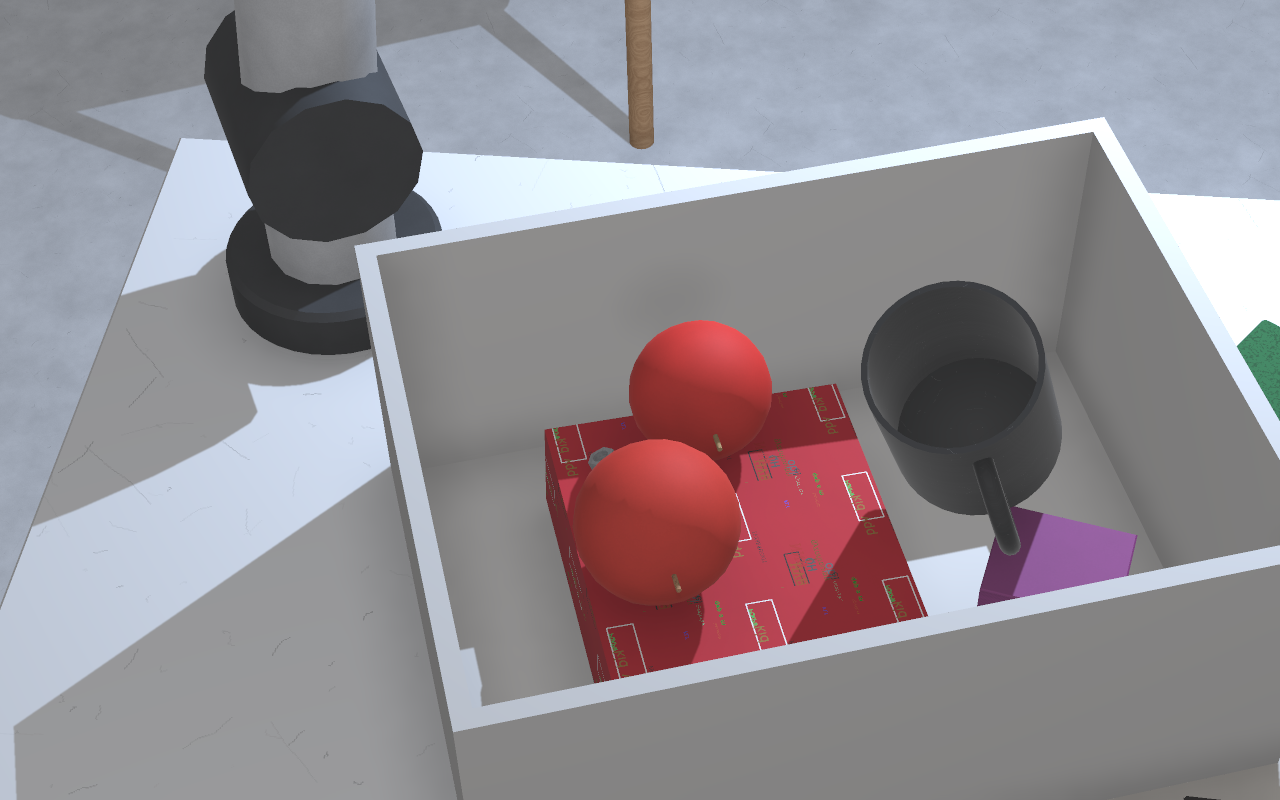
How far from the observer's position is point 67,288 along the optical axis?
232.9 cm

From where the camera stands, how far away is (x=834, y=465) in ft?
3.717

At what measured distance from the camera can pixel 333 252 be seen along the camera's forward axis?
125.0cm

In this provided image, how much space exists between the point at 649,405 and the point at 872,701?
215mm

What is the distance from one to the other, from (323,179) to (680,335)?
0.761ft

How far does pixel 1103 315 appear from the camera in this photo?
1.175 meters

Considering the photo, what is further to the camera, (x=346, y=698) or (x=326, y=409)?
(x=326, y=409)

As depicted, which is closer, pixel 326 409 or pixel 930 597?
pixel 930 597

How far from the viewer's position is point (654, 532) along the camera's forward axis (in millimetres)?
1012

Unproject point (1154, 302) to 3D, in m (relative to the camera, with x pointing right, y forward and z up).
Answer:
(0.261, 1.099, 0.049)

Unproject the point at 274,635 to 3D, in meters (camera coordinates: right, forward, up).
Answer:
(-0.193, 1.142, -0.124)

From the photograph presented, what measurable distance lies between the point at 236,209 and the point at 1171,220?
0.584m

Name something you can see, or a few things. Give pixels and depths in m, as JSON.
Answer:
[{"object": "mug", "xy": [962, 396], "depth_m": 1.095}]

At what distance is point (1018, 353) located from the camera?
106.7cm

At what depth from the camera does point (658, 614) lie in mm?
1065

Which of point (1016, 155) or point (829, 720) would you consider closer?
point (829, 720)

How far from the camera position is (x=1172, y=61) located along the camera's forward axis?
2.543 meters

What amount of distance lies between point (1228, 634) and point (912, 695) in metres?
0.149
